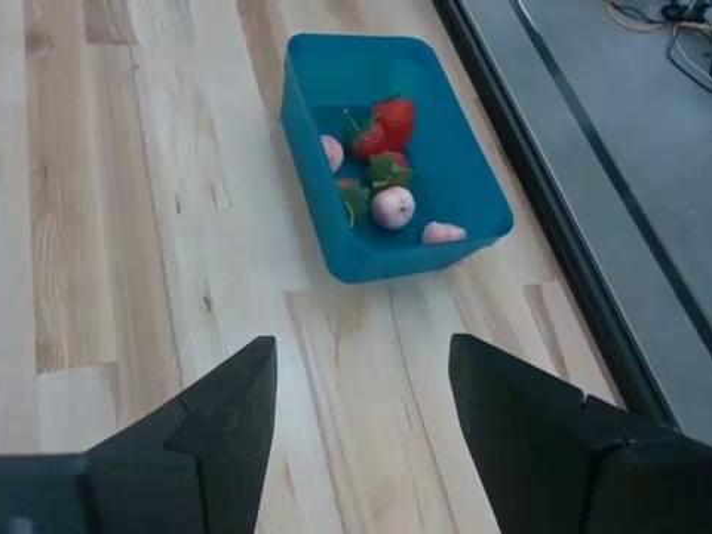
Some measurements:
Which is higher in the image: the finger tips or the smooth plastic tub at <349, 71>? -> the smooth plastic tub at <349, 71>
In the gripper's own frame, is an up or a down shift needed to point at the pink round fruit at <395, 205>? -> down
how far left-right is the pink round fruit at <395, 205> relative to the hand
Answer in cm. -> 4.4 to the right
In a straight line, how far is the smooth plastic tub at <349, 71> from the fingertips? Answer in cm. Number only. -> 34.0
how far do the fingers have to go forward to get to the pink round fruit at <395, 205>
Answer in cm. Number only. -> 25.9
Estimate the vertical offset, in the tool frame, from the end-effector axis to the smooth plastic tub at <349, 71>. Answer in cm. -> 6.8 up
